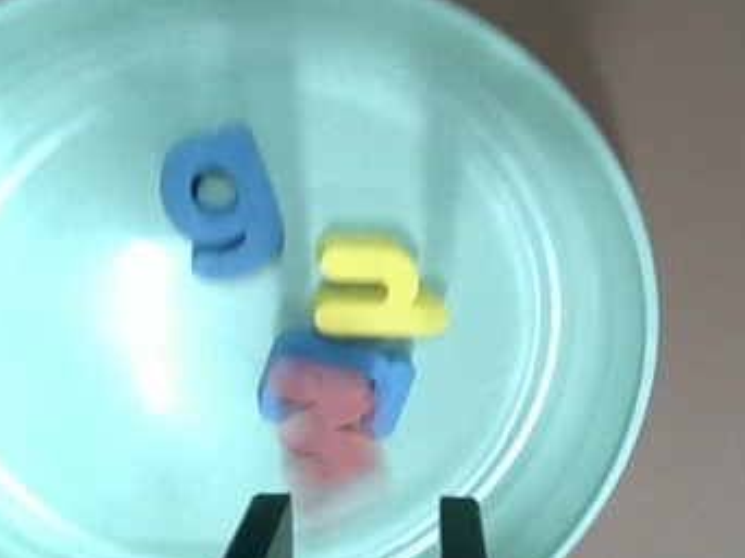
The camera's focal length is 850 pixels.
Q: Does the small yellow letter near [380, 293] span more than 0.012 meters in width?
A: yes
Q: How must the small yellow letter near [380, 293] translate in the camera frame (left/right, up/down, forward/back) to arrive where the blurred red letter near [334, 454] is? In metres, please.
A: left by 0.013 meters, then down by 0.045 meters, then forward by 0.018 meters
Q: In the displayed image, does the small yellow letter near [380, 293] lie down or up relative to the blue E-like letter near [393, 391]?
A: up
